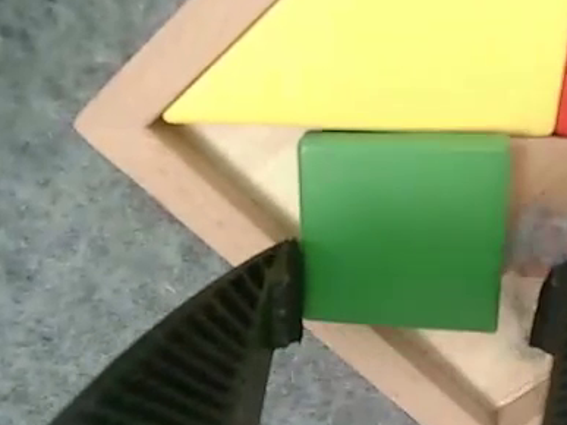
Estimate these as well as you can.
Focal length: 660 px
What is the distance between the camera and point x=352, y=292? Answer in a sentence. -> From the viewpoint of this photo, point x=352, y=292 is 4.8 in away.
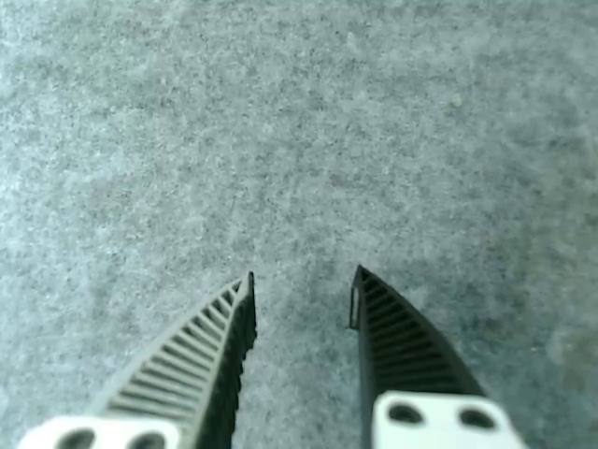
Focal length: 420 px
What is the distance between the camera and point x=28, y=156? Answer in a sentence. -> From the viewpoint of this photo, point x=28, y=156 is 6.4 in away.
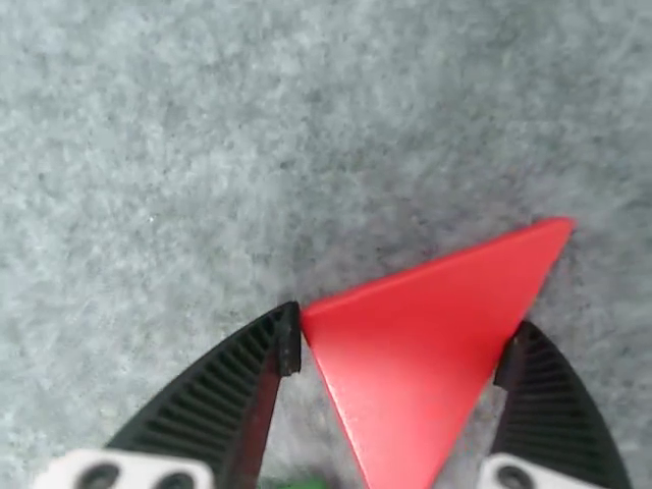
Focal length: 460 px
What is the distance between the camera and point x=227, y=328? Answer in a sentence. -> From the viewpoint of this photo, point x=227, y=328 is 4.7 in away.
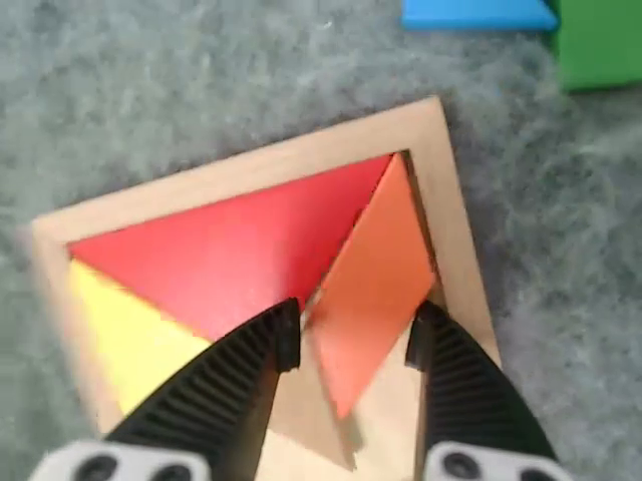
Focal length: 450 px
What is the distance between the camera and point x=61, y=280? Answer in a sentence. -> From the viewpoint of this photo, point x=61, y=280 is 5.3 in away.
